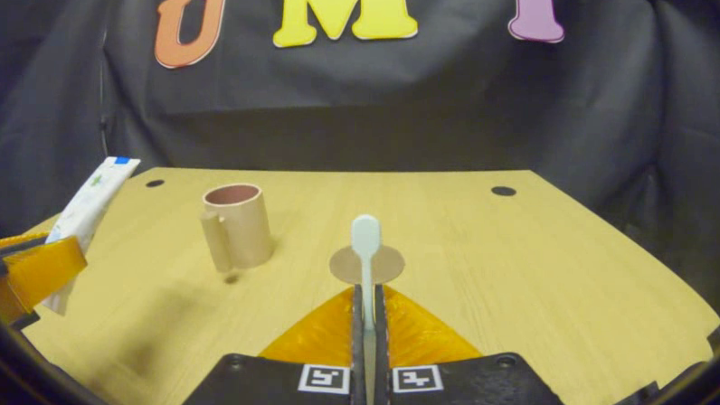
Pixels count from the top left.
> Which object has the greater depth, pixel column 222, row 332 or pixel column 277, row 91? Format: JSON
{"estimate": "pixel column 277, row 91"}
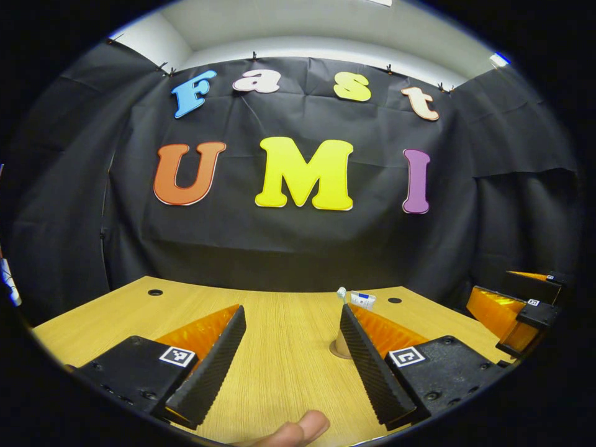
> Which object has the greater depth, pixel column 151, row 257 or pixel column 427, row 115? Format: JSON
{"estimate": "pixel column 427, row 115"}
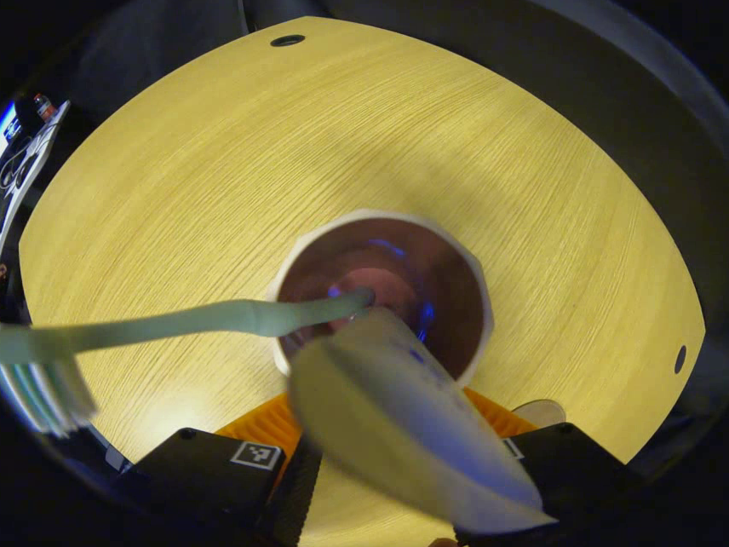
> Which object has the greater depth, pixel column 316, row 123 or pixel column 558, row 317? Format: JSON
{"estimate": "pixel column 316, row 123"}
